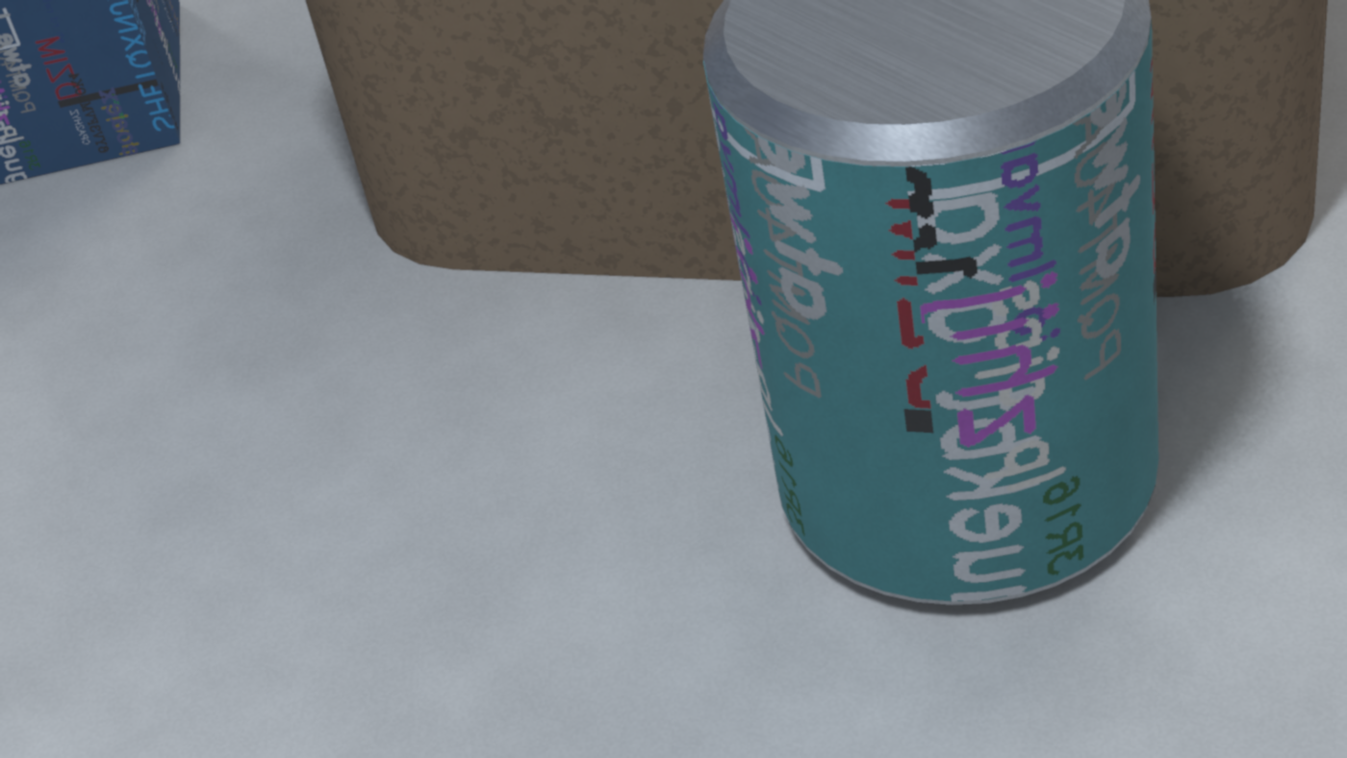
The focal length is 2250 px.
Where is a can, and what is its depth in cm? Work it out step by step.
Pixel: (947, 279)
Endpoints: (746, 304), (1155, 297)
Size in the image = sqrt((1155 - 746)**2 + (304 - 297)**2) = 409 px
Physical size ~ 7.2 cm
Distance from the camera = focal length * physical size / size in the image = 2250 * 7.2 / 409 = 39.6 cm
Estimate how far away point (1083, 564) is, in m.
0.414
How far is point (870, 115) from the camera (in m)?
0.350
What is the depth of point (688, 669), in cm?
41.8
